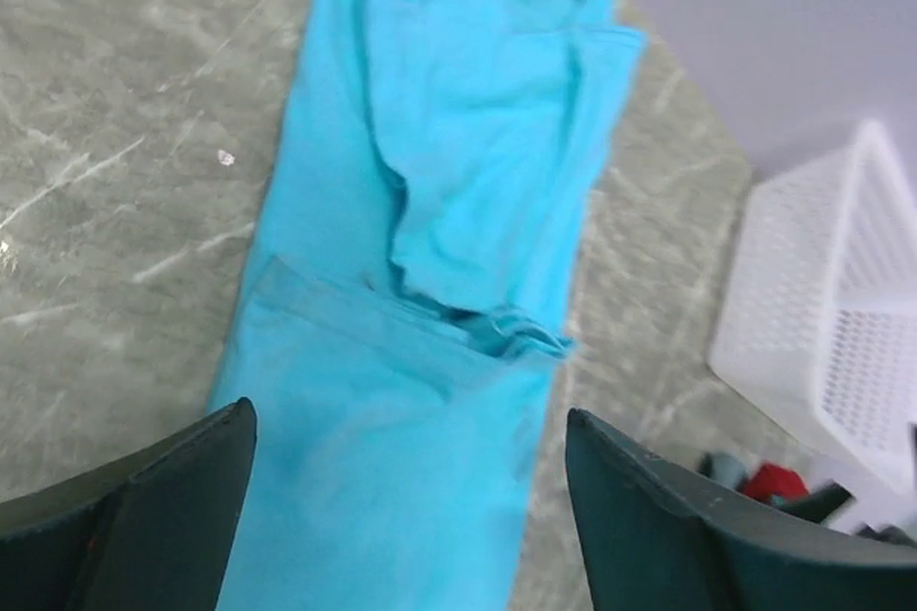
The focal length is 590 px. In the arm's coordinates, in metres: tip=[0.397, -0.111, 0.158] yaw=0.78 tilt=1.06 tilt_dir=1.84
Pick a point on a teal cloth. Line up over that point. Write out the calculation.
Teal cloth: pixel (395, 346)
Where the gripper would land: (206, 384)
Error right in the image: about 0.095 m
Error up in the image: about 0.017 m
Image right, in the arm's axes = (cos(yaw), sin(yaw)) = (cos(0.78), sin(0.78)) = (0.711, 0.703)
Image up, in the arm's axes = (-sin(yaw), cos(yaw)) = (-0.703, 0.711)
Move = error right * image right + error up * image up = 0.095 * (0.711, 0.703) + 0.017 * (-0.703, 0.711) = (0.056, 0.079) m
Target = tip + move = (0.397, -0.111) + (0.056, 0.079) = (0.453, -0.032) m
Length of the move = sqrt(0.056^2 + 0.079^2) = 0.097 m
Lined up to begin with (within 0.02 m)? 0.097 >= 0.02, so no
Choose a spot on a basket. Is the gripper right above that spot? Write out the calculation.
Basket: pixel (815, 344)
Where the gripper would land: (206, 384)
Error right in the image: about 0.419 m
Error up in the image: about 0.019 m
Image right, in the arm's axes = (cos(yaw), sin(yaw)) = (cos(0.78), sin(0.78)) = (0.711, 0.703)
Image up, in the arm's axes = (-sin(yaw), cos(yaw)) = (-0.703, 0.711)
Move = error right * image right + error up * image up = 0.419 * (0.711, 0.703) + 0.019 * (-0.703, 0.711) = (0.285, 0.308) m
Target = tip + move = (0.397, -0.111) + (0.285, 0.308) = (0.682, 0.197) m
Length of the move = sqrt(0.285^2 + 0.308^2) = 0.420 m
Lined up (within 0.02 m)? 0.420 >= 0.02, so no
